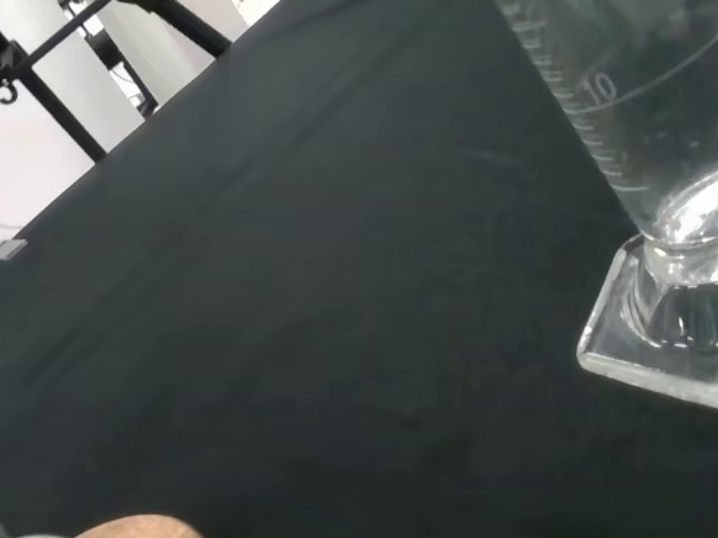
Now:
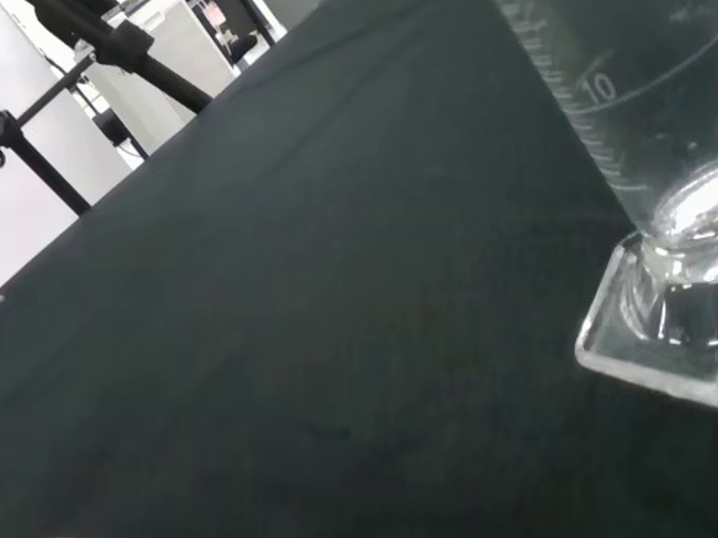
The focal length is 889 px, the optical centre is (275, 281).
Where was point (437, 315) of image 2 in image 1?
[495, 307]
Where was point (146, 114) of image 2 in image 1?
[146, 44]
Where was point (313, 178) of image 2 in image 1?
[351, 146]
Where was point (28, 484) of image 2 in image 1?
[81, 441]
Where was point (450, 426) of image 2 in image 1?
[516, 422]
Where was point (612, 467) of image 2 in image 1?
[681, 477]
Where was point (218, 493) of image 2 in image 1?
[282, 467]
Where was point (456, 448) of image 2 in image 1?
[524, 445]
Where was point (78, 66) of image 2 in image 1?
[94, 1]
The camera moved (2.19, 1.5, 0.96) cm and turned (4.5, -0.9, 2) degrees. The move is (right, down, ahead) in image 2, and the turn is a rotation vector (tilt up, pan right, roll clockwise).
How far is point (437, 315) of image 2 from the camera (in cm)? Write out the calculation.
Match in image 1: (495, 307)
Lens distortion: small
Corrected for the turn = (495, 307) rotated by (-4.5, 0.9, -2) degrees = (513, 369)
Disparity in x = 513 - 437 = 76 px
Pixels from centre = 513 - 275 = 238 px
Depth = (focal length · move right - pixels from centre · move ahead) / disparity = (889 · 2.19 - 238 · 0.96) / 76 = (1946.91 - 228.48) / 76 = 1718.43 / 76 = 22.6 cm
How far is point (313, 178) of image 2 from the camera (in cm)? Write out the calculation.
Match in image 1: (351, 146)
Lens distortion: small
Corrected for the turn = (351, 146) rotated by (-4.5, 0.9, -2) degrees = (361, 214)
Disparity in x = 361 - 313 = 48 px
Pixels from centre = 361 - 275 = 86 px
Depth = (focal length · move right - pixels from centre · move ahead) / disparity = (889 · 2.19 - 86 · 0.96) / 48 = (1946.91 - 82.56) / 48 = 1864.35 / 48 = 38.8 cm
